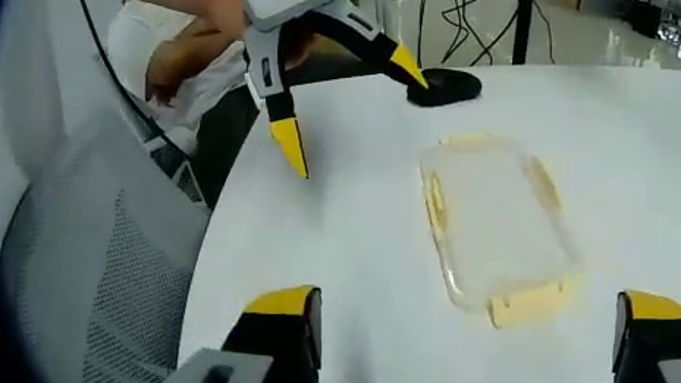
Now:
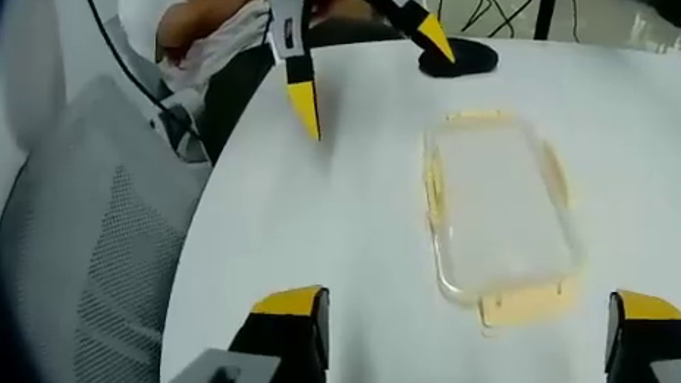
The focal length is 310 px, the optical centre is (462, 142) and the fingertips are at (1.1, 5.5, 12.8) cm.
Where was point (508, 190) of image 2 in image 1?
[504, 203]
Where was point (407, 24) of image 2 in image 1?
[378, 57]
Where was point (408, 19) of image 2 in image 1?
[379, 53]
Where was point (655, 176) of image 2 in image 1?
[641, 180]
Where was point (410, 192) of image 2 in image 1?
[410, 214]
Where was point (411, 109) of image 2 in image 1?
[401, 139]
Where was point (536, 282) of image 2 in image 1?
[539, 283]
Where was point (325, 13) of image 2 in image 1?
[298, 53]
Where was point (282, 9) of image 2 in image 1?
[259, 49]
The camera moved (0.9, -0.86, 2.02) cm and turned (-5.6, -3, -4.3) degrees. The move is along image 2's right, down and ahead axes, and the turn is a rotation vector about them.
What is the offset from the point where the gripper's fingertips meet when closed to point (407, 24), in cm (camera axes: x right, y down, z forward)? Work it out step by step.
Same point in image 1: (378, 57)
Lens distortion: small
With the camera's turn undone = (378, 57) rotated by (5.6, 3, 4.3) degrees = (401, 19)
Parallax in x = 401 − 407 = -6 px, too small to triangulate
Depth by eye ≈ 24.8 cm
Right of the camera ≈ -4.7 cm
Down from the camera ≈ -10.1 cm
Offset = (right, down, depth) − fingertips = (-4.7, -10.1, 24.8) − (1.1, 5.5, 12.8) = (-5.8, -15.6, 12.0) cm
Would closing now pinch that exact spot? no
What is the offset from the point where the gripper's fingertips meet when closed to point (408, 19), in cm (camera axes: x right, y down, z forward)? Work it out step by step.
Same point in image 1: (379, 53)
Lens distortion: small
With the camera's turn undone = (379, 53) rotated by (5.6, 3, 4.3) degrees = (402, 15)
Parallax in x = 402 − 408 = -6 px, too small to triangulate
Depth by eye ≈ 24.7 cm
Right of the camera ≈ -4.6 cm
Down from the camera ≈ -10.5 cm
Offset = (right, down, depth) − fingertips = (-4.6, -10.5, 24.7) − (1.1, 5.5, 12.8) = (-5.7, -16.0, 11.9) cm
Would closing now pinch that exact spot? no
